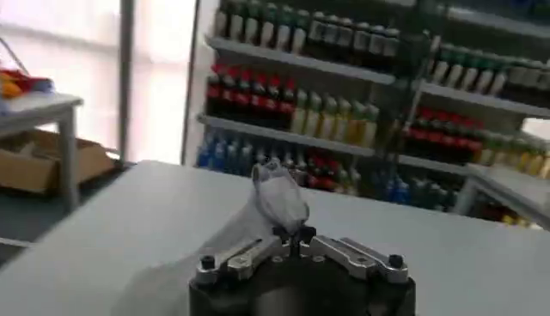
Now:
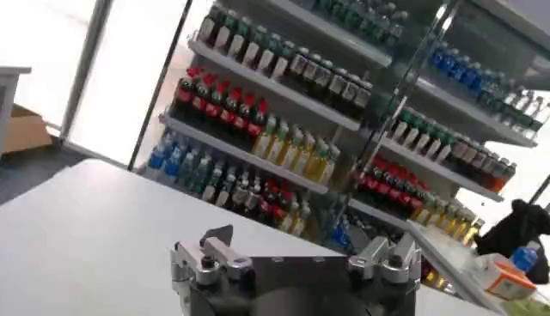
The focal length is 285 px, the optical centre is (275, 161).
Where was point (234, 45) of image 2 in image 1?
[249, 30]
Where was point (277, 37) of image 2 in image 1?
[289, 9]
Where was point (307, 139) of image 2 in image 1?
[341, 105]
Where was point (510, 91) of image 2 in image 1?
out of view
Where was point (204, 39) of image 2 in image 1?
[220, 33]
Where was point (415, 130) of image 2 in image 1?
[458, 66]
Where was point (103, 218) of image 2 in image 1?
[165, 208]
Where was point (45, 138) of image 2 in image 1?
[108, 162]
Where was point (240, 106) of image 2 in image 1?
[268, 89]
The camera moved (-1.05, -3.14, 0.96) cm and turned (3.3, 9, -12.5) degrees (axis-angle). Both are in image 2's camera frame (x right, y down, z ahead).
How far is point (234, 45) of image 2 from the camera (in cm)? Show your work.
Match in image 1: (249, 30)
Lens distortion: small
Without the rotation = (249, 30) rotated by (-3.3, -9, 12.5) degrees = (232, 40)
Shift in y = 40 - 45 = -5 px, too small to triangulate
Depth by eye ≈ 127.5 cm
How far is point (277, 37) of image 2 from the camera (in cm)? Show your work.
Match in image 1: (289, 9)
Lens distortion: small
Without the rotation = (289, 9) rotated by (-3.3, -9, 12.5) degrees = (275, 32)
Shift in y = 32 - 37 = -5 px, too small to triangulate
Depth by eye ≈ 130.1 cm
